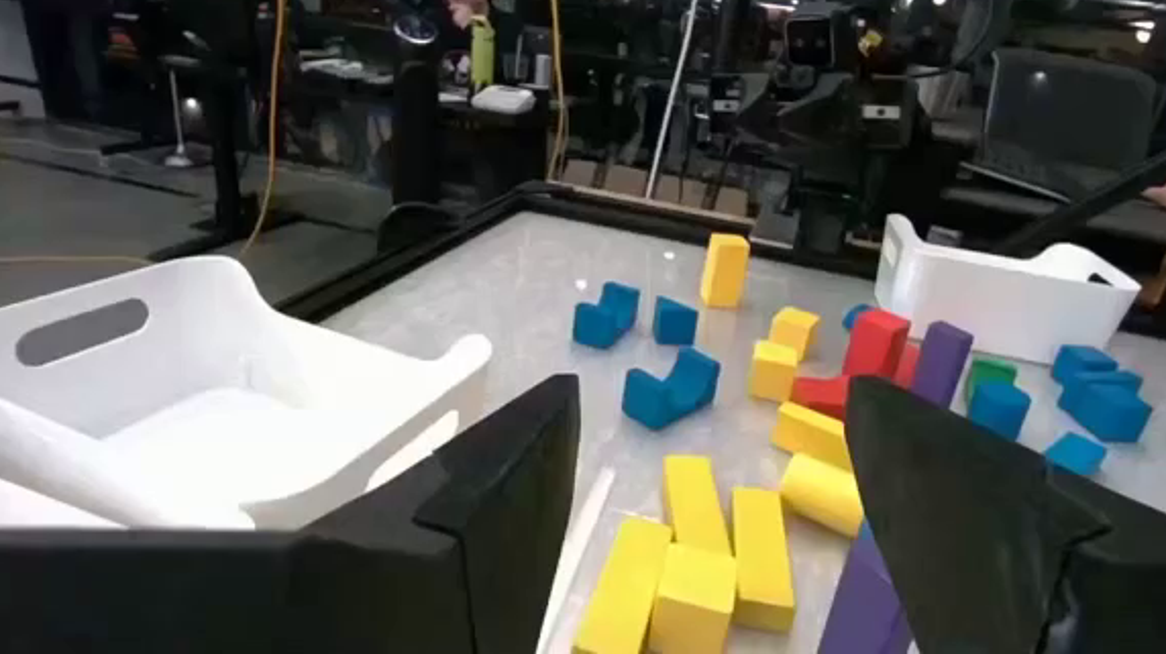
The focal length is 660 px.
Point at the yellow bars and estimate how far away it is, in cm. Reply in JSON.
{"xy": [696, 530], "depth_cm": 30.8}
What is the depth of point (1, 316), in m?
0.282
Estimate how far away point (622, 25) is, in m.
3.050
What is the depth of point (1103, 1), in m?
2.642
